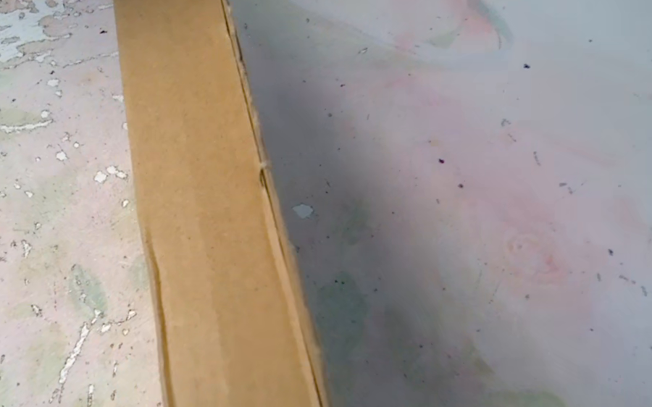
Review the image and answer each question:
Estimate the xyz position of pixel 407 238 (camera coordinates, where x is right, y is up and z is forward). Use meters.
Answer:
(0.046, -0.022, 0.331)

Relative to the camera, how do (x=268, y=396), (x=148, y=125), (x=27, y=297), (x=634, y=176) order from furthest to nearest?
(x=634, y=176) → (x=27, y=297) → (x=148, y=125) → (x=268, y=396)

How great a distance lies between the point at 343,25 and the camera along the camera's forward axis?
1.316 ft

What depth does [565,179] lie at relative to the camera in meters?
0.383

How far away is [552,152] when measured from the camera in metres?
0.391

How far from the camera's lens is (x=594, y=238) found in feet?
1.205

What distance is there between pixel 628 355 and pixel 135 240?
294 millimetres

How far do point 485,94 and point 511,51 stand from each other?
0.161 feet

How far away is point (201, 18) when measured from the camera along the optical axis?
6.84 inches

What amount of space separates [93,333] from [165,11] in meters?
0.170

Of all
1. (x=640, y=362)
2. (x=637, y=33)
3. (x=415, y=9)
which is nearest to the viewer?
(x=640, y=362)

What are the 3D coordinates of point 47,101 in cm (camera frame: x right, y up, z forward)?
(-19.1, 6.7, 30.6)

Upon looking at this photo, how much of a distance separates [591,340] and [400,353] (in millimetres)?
114

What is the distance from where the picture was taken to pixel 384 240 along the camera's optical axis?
1.070ft

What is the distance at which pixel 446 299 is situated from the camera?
12.58 inches

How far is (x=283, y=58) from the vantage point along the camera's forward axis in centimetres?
37.3

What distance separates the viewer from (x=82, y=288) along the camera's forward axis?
25.9 centimetres

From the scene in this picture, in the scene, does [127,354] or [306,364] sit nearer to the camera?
[306,364]

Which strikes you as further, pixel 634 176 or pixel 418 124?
pixel 634 176

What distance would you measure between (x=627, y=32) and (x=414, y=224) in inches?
9.95

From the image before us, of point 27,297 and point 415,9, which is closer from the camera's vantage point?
point 27,297

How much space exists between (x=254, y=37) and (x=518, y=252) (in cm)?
22.4

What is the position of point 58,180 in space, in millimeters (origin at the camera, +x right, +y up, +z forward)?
(-170, 14, 284)
